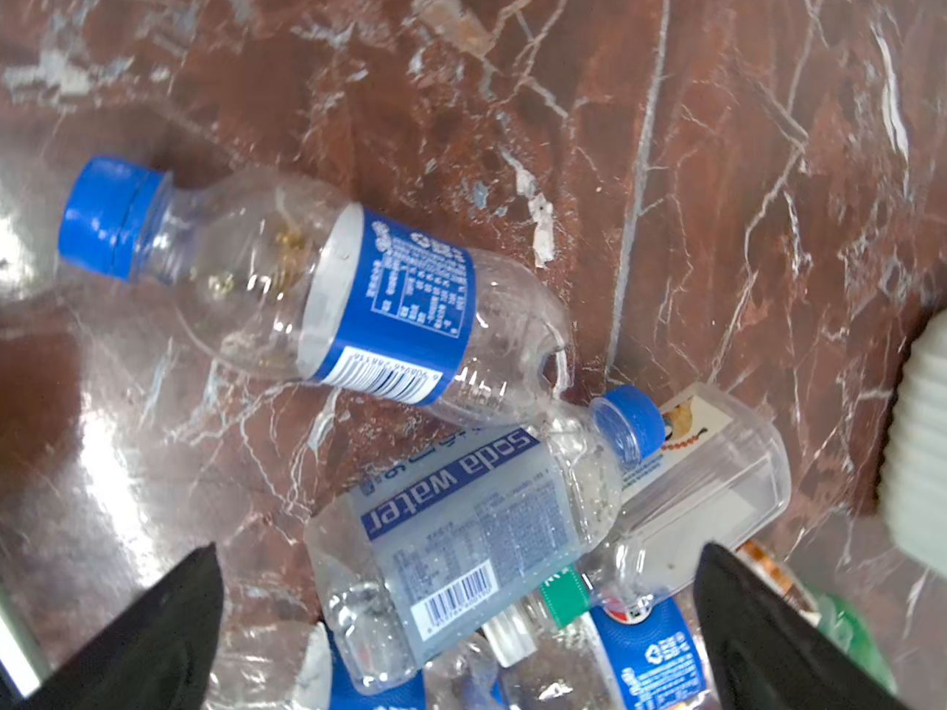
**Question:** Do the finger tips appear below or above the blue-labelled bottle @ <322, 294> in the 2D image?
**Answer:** The finger tips appear below the blue-labelled bottle @ <322, 294> in the 2D image.

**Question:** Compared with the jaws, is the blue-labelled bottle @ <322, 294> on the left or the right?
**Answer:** Left, judging by the image.

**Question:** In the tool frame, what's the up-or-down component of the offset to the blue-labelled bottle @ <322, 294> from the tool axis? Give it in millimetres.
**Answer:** Estimate: 24 mm up.

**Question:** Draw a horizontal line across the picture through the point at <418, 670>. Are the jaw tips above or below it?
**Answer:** In the picture, the jaw tips are above the point at <418, 670>.

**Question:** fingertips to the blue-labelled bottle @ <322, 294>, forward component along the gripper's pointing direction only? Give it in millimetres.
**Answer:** 65 mm forward.

